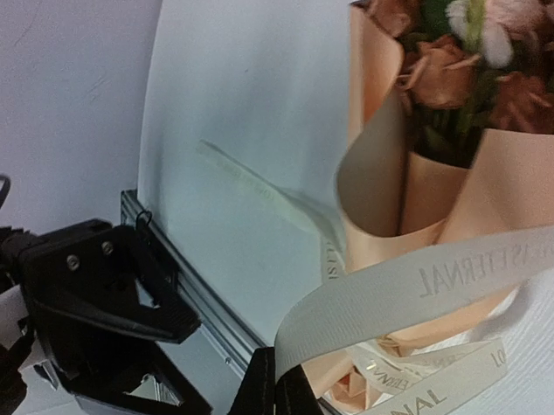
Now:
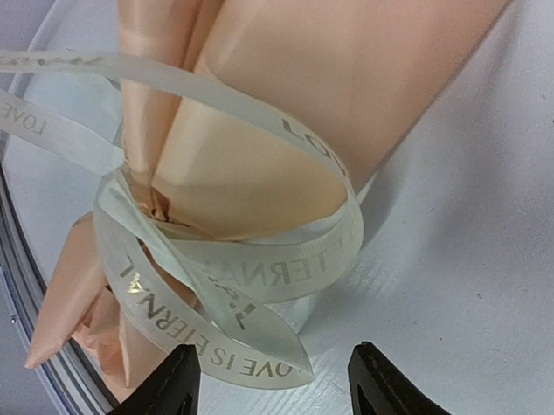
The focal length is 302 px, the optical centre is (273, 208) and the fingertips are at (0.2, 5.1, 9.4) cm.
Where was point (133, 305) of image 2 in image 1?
[374, 380]
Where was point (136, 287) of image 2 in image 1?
[377, 373]
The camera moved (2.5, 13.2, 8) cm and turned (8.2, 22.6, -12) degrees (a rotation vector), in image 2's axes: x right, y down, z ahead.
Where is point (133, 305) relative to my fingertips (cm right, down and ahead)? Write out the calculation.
Match in image 1: (374, 380)
Lens distortion: too large to triangulate
Depth ≈ 10.6 cm
Right of the camera ≈ -5.5 cm
Down from the camera ≈ 3.8 cm
Offset = (right, down, depth) - fingertips = (-5.5, 3.8, 10.6) - (0.2, 5.1, 9.4) = (-5.7, -1.3, 1.2) cm
Between the fingers? no
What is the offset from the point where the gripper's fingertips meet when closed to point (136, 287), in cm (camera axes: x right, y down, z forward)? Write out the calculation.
Match in image 1: (377, 373)
Lens distortion: too large to triangulate
Depth ≈ 10.6 cm
Right of the camera ≈ -5.3 cm
Down from the camera ≈ 3.0 cm
Offset = (right, down, depth) - fingertips = (-5.3, 3.0, 10.6) - (0.2, 5.1, 9.4) = (-5.5, -2.1, 1.2) cm
Between the fingers? no
